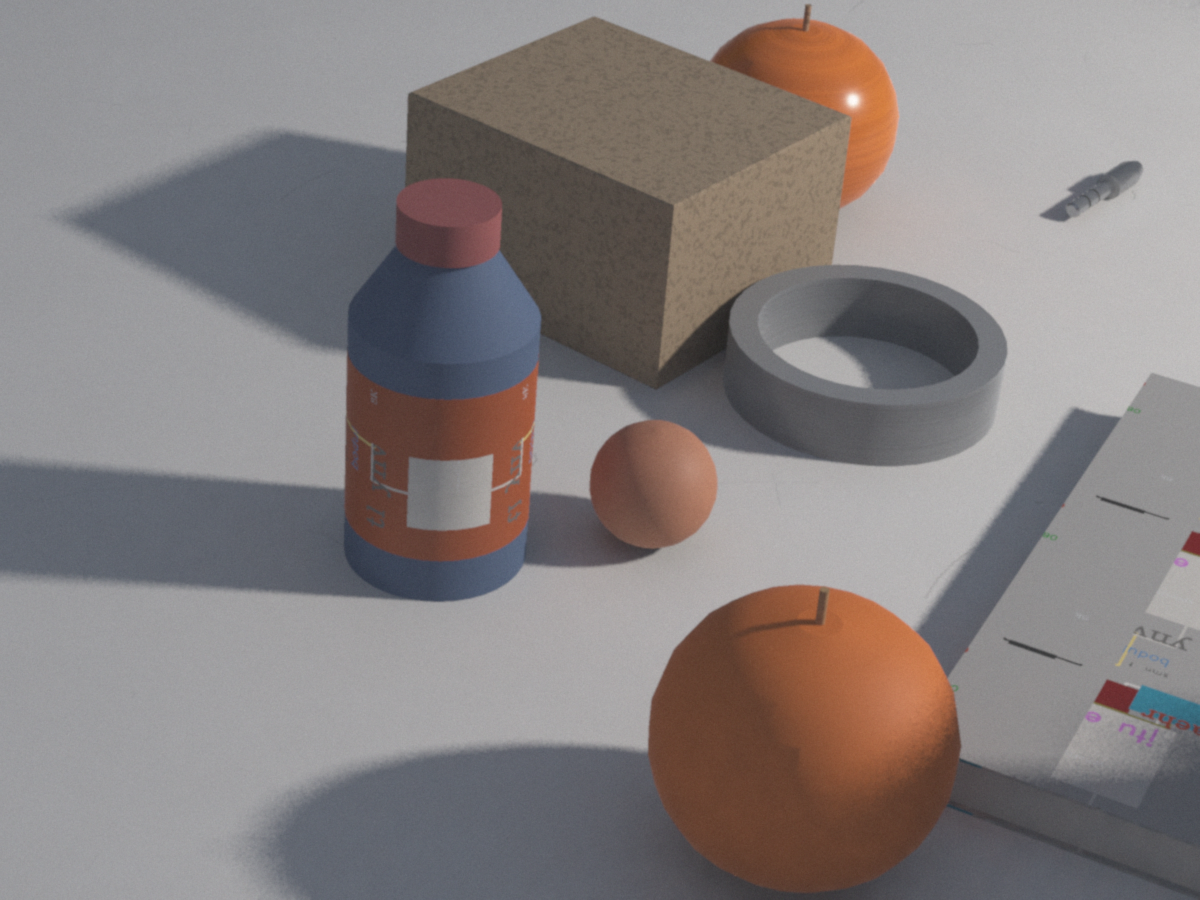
i need the depth for the box seen at (636, 186)
In cm, please. 83.6
i need the depth for the ball seen at (653, 484)
In cm, please. 75.9
i need the depth for point (621, 650)
In cm, please. 73.9
i need the depth for the plug seen at (1107, 187)
In cm, please. 100.6
